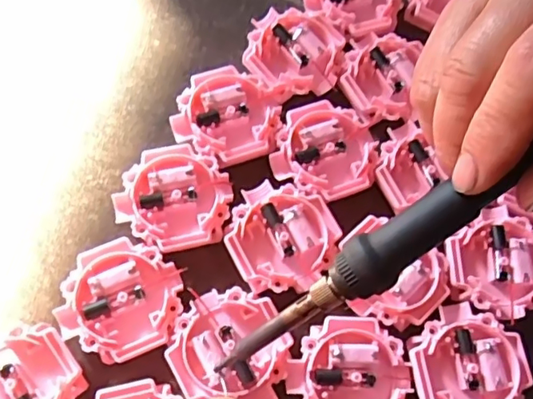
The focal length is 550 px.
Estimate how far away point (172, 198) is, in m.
0.264
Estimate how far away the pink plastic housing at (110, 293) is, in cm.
25.2
